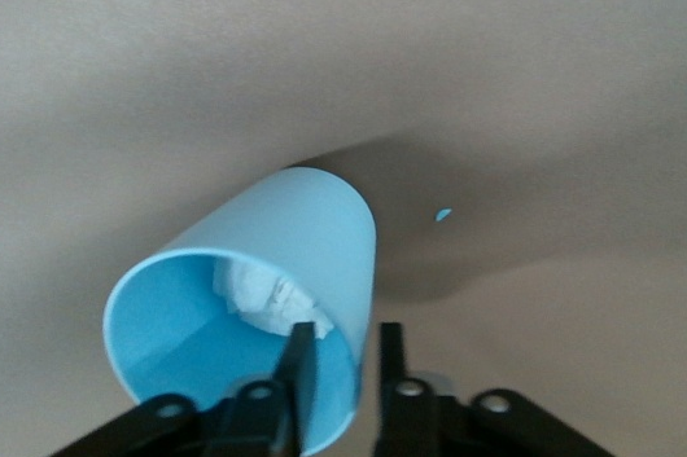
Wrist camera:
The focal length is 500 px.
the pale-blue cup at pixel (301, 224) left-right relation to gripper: Left
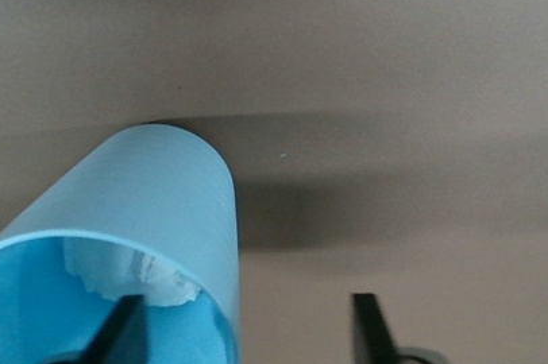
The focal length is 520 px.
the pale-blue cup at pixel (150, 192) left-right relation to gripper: Left
